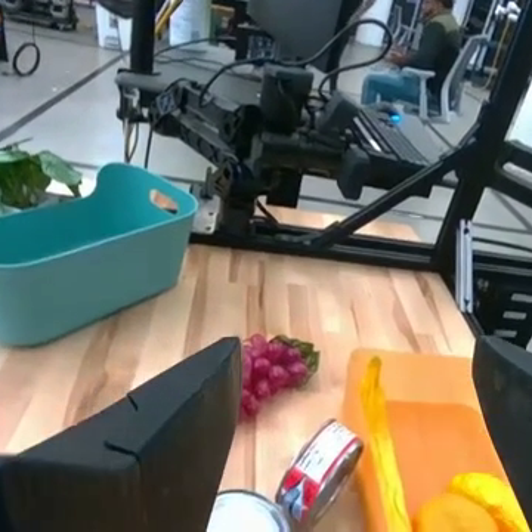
How should the jaws travel relative to themselves to get to the small tin can at (321, 470)? Use a full sentence.
To touch the small tin can at (321, 470), the robot must shift its gripper 0.008m to the left, 0.220m down and 0.202m forward.
